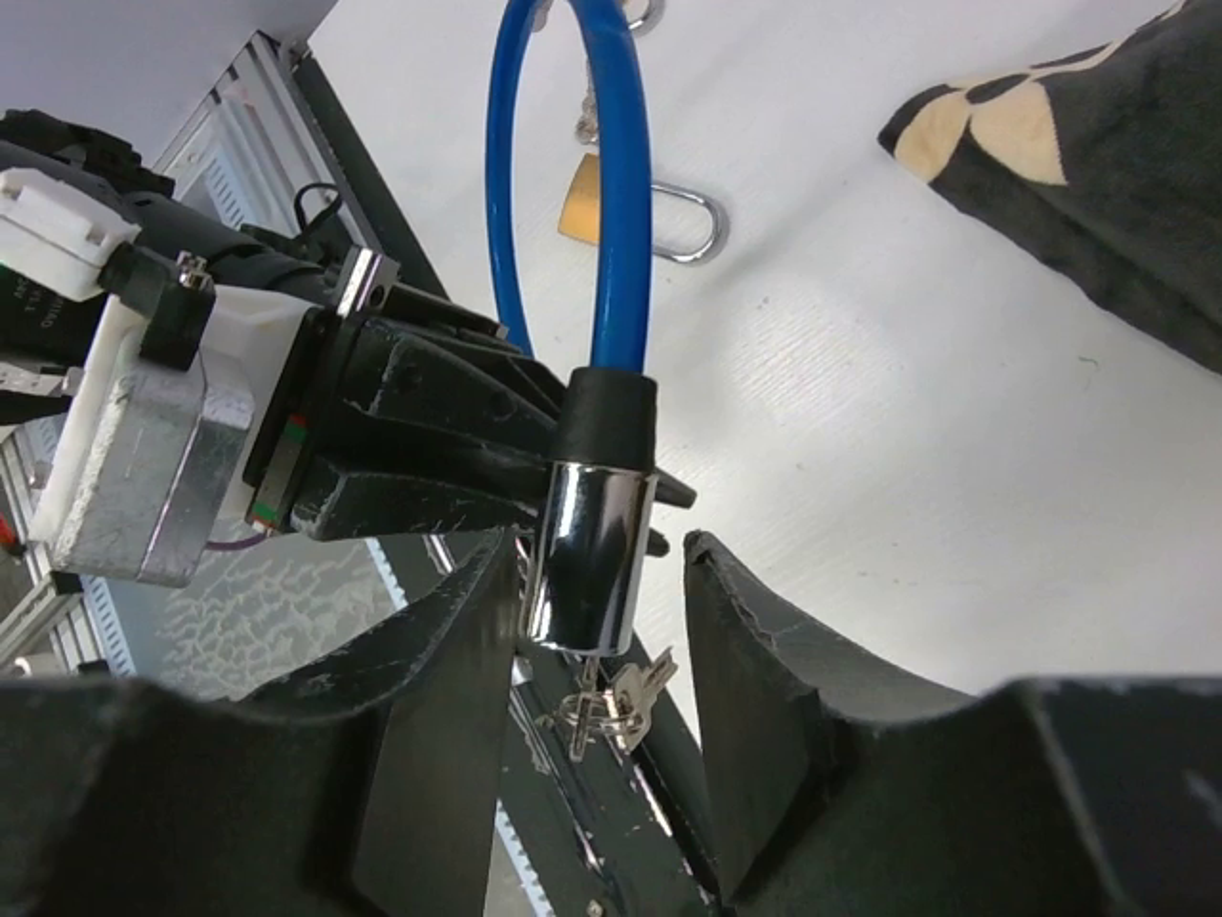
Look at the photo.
From this photo, how wide is the chrome cylinder? Tell me briefly.

It's about 2.3 cm across.

Depth of the chrome cylinder from the viewer? Tell me briefly.

It's roughly 15.2 cm from the lens.

